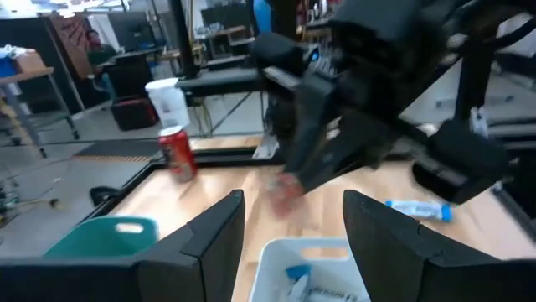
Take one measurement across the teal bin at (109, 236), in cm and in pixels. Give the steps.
Actual span ≈ 14.0 cm
Edges: (64, 237), (158, 235)
Span in the image = √((158 − 64)² + (237 − 235)²) = 94 px
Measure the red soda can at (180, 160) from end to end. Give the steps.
Actual span ≈ 12.8 cm
Edges: (169, 128), (187, 181)
Span in the image = √((187 − 169)² + (181 − 128)²) = 56 px
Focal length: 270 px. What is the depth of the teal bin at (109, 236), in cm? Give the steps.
Depth = focal length × actual span ÷ span in the image = 270 × 14.0 ÷ 94 = 40.2 cm
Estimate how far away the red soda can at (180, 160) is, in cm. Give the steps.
Depth = focal length × actual span ÷ span in the image = 270 × 12.8 ÷ 56 = 61.7 cm
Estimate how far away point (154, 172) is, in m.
0.703
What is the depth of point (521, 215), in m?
0.394
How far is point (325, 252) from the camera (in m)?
0.337
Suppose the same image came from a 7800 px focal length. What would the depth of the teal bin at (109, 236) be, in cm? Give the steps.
Depth = focal length × actual span ÷ span in the image = 7800 × 14.0 ÷ 94 = 1161.7 cm
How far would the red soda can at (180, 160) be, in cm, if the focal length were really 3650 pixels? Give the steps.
Depth = focal length × actual span ÷ span in the image = 3650 × 12.8 ÷ 56 = 834.3 cm
